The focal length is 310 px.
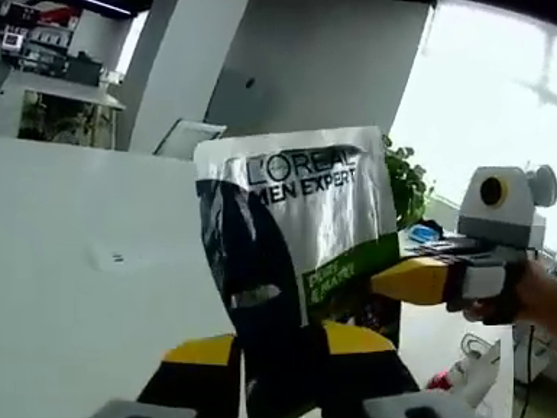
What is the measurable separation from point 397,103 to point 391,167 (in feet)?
5.665

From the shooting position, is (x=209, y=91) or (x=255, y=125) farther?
(x=255, y=125)

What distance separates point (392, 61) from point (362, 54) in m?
0.309

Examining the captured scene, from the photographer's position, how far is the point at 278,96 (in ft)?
9.844

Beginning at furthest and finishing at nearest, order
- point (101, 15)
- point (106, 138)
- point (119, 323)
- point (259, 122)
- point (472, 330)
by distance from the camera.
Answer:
1. point (101, 15)
2. point (259, 122)
3. point (106, 138)
4. point (472, 330)
5. point (119, 323)

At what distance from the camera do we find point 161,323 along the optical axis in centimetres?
32.6

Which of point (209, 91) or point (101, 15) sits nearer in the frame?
point (209, 91)

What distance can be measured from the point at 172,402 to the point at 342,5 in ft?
11.087

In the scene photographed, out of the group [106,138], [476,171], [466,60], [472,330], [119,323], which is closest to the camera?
[476,171]

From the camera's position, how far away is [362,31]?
2492mm

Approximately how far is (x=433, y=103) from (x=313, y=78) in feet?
3.895

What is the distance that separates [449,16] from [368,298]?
296.2 cm

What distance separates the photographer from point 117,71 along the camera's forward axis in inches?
171.89

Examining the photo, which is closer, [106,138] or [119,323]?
[119,323]

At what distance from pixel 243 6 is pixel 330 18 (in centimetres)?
90.0

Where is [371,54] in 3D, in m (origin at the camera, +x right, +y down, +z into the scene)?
(0.859, -1.406, 2.459)

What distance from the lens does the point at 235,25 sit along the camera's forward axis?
258.2cm

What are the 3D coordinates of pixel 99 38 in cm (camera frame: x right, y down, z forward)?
(-318.4, -294.5, 408.7)

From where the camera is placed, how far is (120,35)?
4375 mm

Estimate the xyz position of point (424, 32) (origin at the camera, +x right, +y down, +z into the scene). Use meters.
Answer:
(1.316, -1.543, 2.164)

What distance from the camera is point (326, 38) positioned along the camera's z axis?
106.49 inches

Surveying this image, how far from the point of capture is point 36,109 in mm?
2230

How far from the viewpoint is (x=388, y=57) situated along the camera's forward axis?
2372mm
